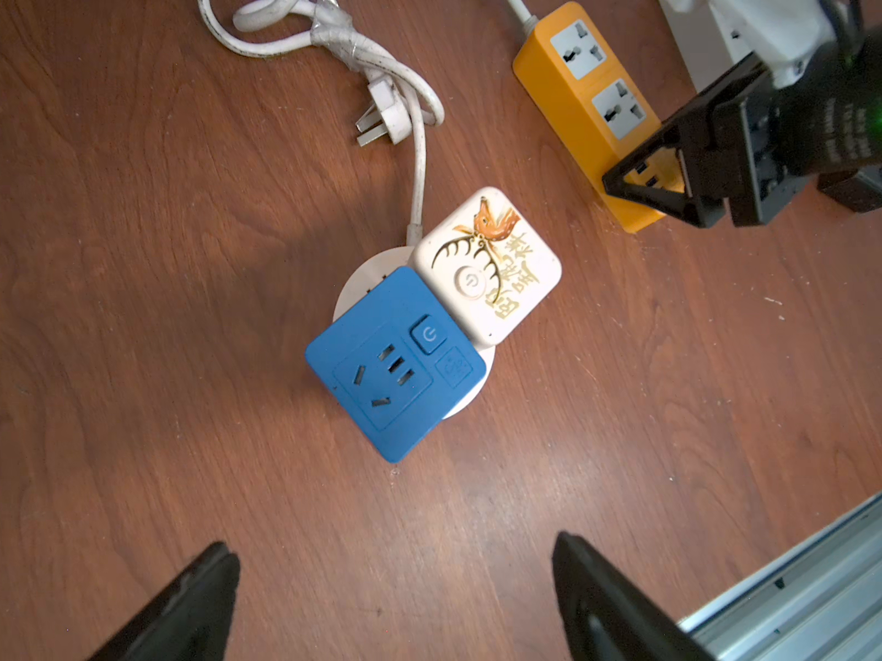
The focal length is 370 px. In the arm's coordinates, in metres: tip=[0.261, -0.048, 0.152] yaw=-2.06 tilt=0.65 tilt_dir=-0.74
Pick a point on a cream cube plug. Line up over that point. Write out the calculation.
Cream cube plug: pixel (488, 265)
Spot straight below the gripper: (361, 457)
Offset right in the picture ≈ 0.050 m
Offset up in the picture ≈ 0.090 m
Picture right, in the arm's axes = (cos(yaw), sin(yaw)) = (cos(-2.06), sin(-2.06)) = (-0.470, -0.883)
Picture up, in the arm's axes = (-sin(yaw), cos(yaw)) = (0.883, -0.470)
Move = offset right × picture right + offset up × picture up = 0.050 × (-0.470, -0.883) + 0.090 × (0.883, -0.470) = (0.056, -0.086) m
Goal = tip + move = (0.261, -0.048) + (0.056, -0.086) = (0.317, -0.134) m
Length of the move = √(0.056² + (-0.086)²) = 0.103 m
Lined up to begin with (within 0.02 m)? 0.103 ≥ 0.02, so no
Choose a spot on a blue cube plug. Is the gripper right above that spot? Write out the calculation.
Blue cube plug: pixel (394, 366)
Spot straight below the gripper: (361, 457)
Offset right in the picture ≈ 0.008 m
Offset up in the picture ≈ 0.047 m
Picture right, in the arm's axes = (cos(yaw), sin(yaw)) = (cos(-2.06), sin(-2.06)) = (-0.470, -0.883)
Picture up, in the arm's axes = (-sin(yaw), cos(yaw)) = (0.883, -0.470)
Move = offset right × picture right + offset up × picture up = 0.008 × (-0.470, -0.883) + 0.047 × (0.883, -0.470) = (0.038, -0.029) m
Goal = tip + move = (0.261, -0.048) + (0.038, -0.029) = (0.299, -0.077) m
Length of the move = √(0.038² + (-0.029)²) = 0.048 m
Lined up (within 0.02 m)? 0.048 ≥ 0.02, so no
